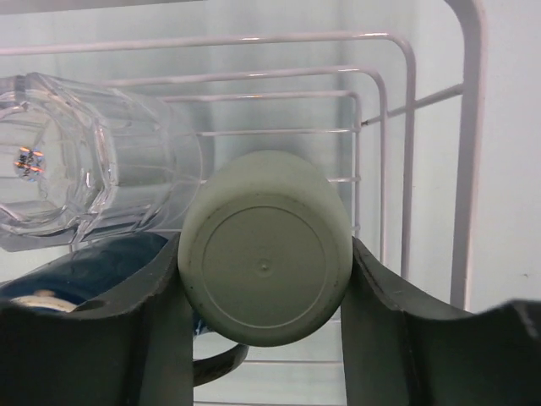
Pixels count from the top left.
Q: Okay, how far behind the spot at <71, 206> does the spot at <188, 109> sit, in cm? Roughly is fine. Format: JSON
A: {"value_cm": 10}
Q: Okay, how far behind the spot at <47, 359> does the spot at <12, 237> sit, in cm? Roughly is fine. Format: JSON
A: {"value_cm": 10}
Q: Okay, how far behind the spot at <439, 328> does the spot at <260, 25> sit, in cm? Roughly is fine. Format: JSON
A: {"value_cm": 18}
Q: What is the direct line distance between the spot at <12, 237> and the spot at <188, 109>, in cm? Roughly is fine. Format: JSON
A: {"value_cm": 13}
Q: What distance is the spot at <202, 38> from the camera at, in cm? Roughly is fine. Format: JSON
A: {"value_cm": 21}
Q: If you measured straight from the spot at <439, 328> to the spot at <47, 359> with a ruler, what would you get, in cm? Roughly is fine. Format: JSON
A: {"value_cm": 4}
